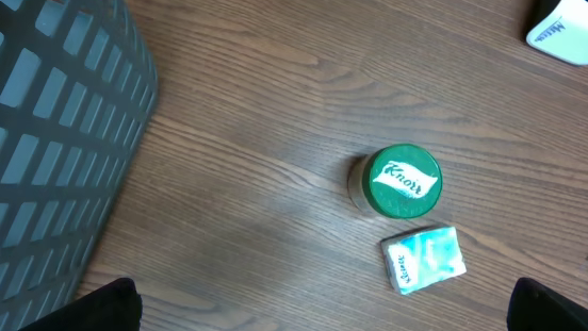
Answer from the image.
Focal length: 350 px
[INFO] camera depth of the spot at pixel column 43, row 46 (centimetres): 16.5
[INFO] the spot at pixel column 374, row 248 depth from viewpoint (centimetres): 36.9
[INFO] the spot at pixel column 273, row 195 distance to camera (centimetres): 36.9
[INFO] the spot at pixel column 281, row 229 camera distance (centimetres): 36.6
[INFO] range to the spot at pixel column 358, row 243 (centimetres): 36.8
